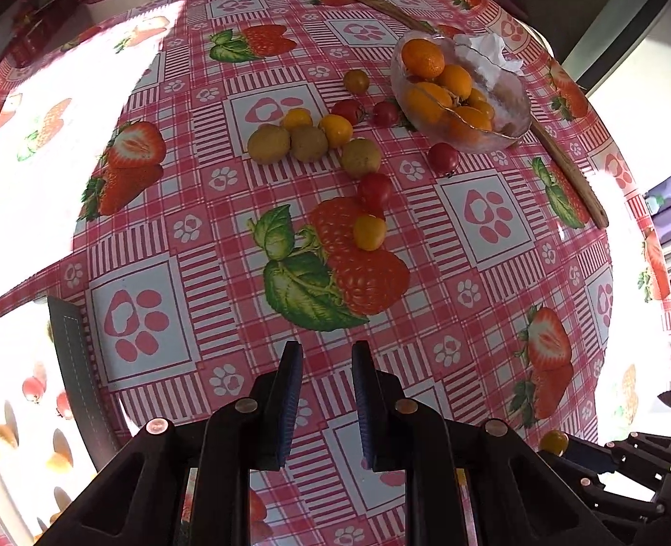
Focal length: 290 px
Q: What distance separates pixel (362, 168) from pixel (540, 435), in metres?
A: 0.237 m
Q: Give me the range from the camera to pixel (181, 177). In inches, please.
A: 6.8 in
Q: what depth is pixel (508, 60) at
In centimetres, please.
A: 22.7 cm
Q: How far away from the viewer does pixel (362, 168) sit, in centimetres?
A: 17.3 cm
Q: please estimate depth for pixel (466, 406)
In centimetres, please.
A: 16.1 cm
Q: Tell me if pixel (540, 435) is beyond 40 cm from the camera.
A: No
